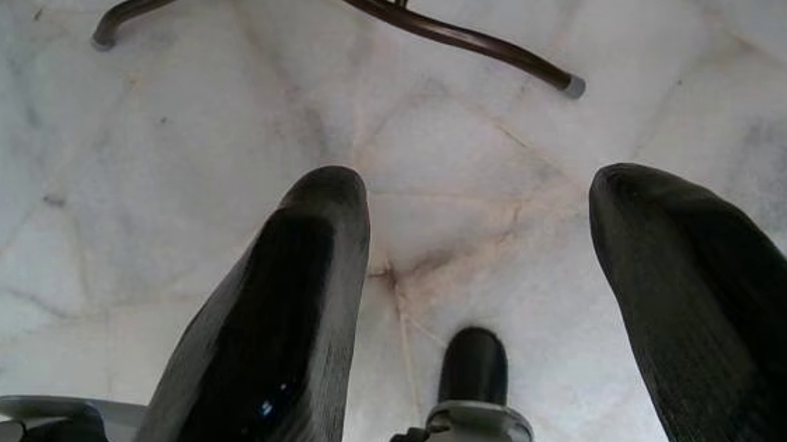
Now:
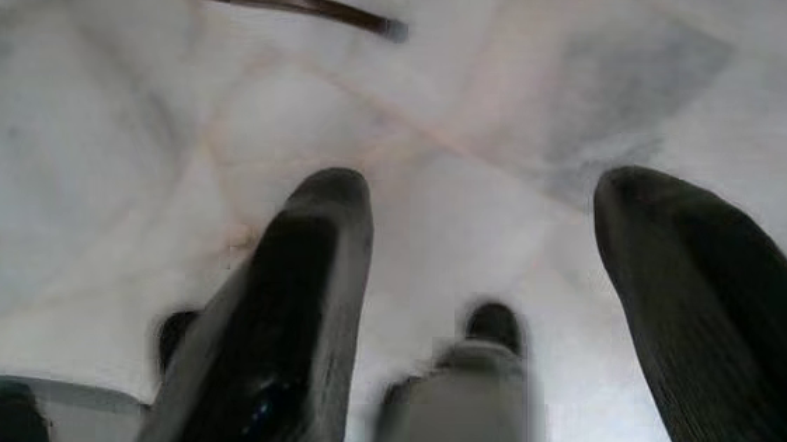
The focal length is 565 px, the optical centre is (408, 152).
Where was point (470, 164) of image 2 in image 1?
hidden
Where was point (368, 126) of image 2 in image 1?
[528, 178]
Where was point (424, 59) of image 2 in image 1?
[595, 119]
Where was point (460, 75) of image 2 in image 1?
[631, 141]
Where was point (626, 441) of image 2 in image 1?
out of view
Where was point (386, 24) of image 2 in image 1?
[563, 77]
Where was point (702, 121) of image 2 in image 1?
out of view
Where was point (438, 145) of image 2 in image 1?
hidden
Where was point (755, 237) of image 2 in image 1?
on the gripper
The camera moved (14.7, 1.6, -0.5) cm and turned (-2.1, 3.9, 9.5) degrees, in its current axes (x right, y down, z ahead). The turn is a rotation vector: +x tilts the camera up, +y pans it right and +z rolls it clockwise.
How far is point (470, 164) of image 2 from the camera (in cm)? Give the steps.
Same point in image 1: hidden, so can't triangulate
Estimated depth ≈ 65.7 cm
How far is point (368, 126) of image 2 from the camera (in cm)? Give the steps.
Same point in image 1: (528, 178)
Lens distortion: small
Corrected for the turn = (528, 178) rotated by (2.1, -3.9, -9.5) degrees = (489, 140)
Shift in x = 489 - 368 = 121 px
Pixels from centre = 489 - 408 = 81 px
Depth = (focal length × move right - pixels from centre × move ahead) / shift = (565 × 14.7 - 81 × (-0.5)) / 121 = (8305.5 - (-40.5)) / 121 = 8346 / 121 = 69.0 cm
